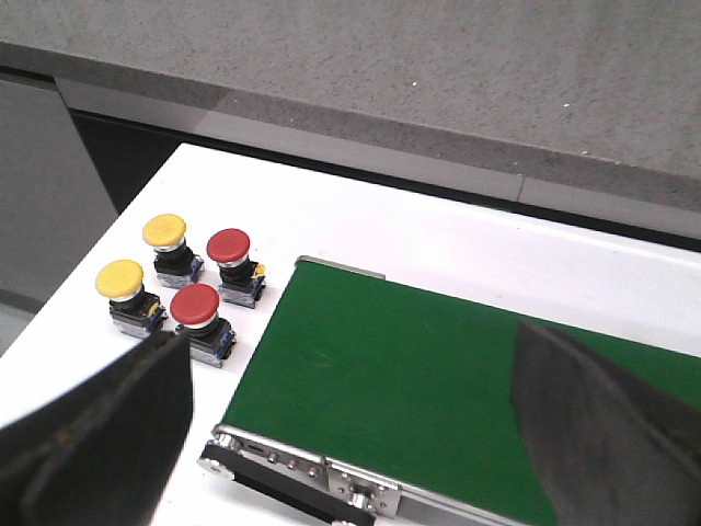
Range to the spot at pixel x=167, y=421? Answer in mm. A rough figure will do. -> 94 mm
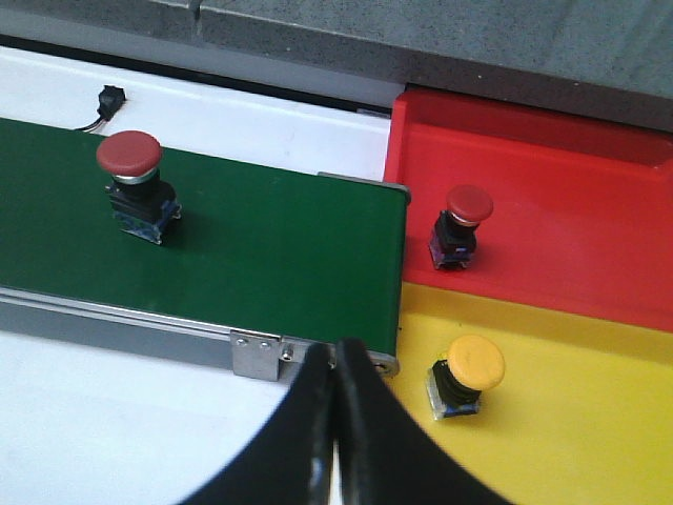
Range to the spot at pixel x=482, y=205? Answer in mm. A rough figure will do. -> 411 mm
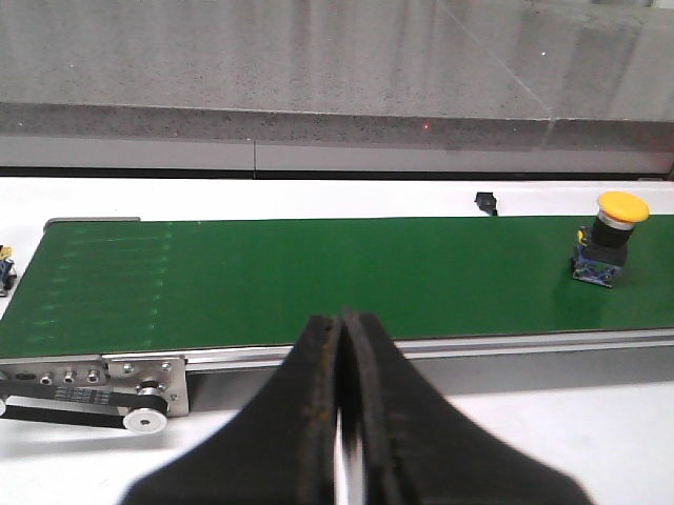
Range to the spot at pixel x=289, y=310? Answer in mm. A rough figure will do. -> 391 mm
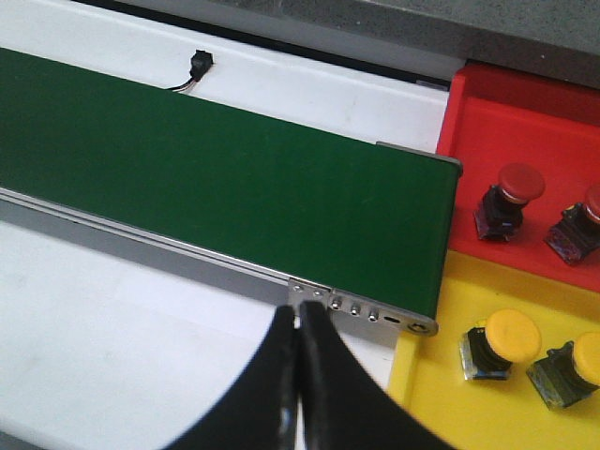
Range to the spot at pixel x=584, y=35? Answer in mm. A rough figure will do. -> 466 mm
